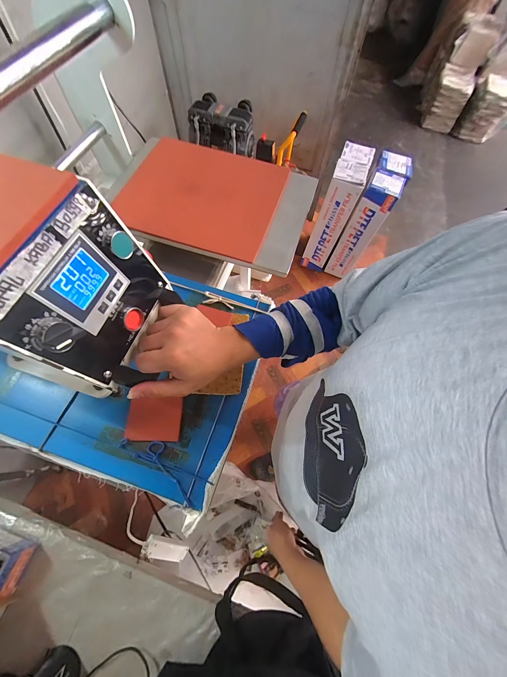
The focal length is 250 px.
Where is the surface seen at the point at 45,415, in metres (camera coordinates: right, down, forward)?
(-0.372, 0.138, 0.452)

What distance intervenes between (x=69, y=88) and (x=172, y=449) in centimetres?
104.4

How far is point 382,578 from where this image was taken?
17.4cm

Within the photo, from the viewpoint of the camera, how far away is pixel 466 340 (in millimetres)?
175

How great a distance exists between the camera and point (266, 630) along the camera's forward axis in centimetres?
46.4

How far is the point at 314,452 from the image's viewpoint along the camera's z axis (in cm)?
32.1

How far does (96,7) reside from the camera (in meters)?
0.556

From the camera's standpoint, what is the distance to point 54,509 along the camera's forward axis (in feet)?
3.970

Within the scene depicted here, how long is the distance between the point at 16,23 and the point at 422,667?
49.10 inches

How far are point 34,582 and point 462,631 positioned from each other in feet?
2.440

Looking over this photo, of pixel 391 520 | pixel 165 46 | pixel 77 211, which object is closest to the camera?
pixel 391 520

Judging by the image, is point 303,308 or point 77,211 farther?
point 303,308

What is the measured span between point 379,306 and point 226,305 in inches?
13.09

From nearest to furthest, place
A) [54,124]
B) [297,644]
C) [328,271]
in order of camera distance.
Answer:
[297,644] → [54,124] → [328,271]

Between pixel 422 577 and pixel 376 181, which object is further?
pixel 376 181

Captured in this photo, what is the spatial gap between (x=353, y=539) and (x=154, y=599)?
544 mm

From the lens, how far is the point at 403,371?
0.671 feet

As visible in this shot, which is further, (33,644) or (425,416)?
(33,644)

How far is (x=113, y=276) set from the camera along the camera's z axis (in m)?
0.265

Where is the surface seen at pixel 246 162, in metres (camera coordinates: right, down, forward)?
(-0.023, -0.584, 0.836)

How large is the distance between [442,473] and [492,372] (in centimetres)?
7.2

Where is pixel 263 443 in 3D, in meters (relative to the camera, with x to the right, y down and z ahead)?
(0.056, 0.560, 1.341)

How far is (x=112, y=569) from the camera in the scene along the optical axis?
20.35 inches
